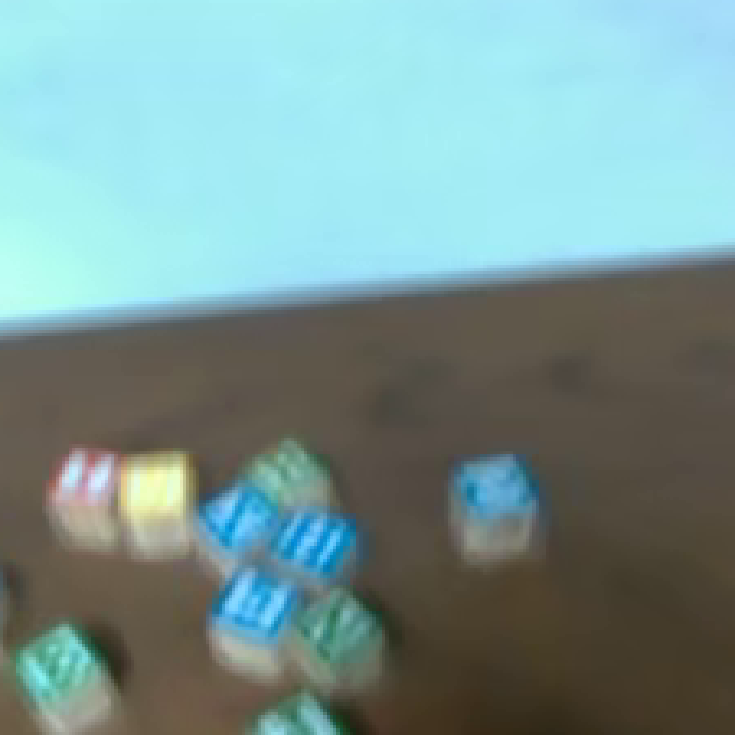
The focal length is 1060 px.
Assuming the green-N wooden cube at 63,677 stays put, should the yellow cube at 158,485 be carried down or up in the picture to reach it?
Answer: down
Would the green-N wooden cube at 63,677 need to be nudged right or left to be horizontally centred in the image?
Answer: right
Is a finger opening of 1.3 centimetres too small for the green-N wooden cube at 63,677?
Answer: Yes
